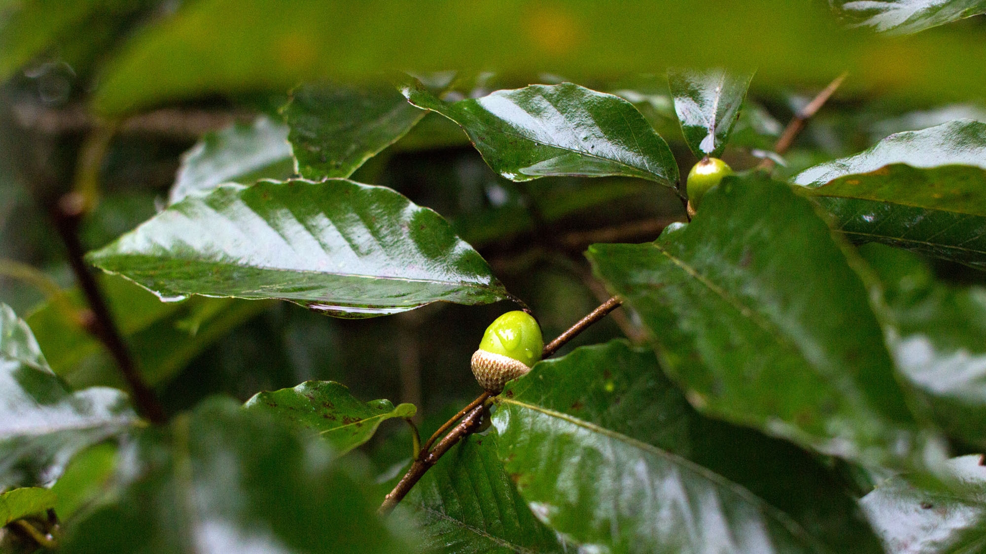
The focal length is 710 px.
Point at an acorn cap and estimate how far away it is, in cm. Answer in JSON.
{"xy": [496, 370], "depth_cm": 16.0}
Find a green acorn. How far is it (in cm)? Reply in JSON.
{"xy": [507, 350], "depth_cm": 16.0}
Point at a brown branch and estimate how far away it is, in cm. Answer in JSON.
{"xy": [474, 417], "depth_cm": 16.0}
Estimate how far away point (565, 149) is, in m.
0.17
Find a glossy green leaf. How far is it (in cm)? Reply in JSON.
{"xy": [304, 250], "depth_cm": 16.7}
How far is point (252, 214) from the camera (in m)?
0.17
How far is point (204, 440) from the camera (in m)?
0.12
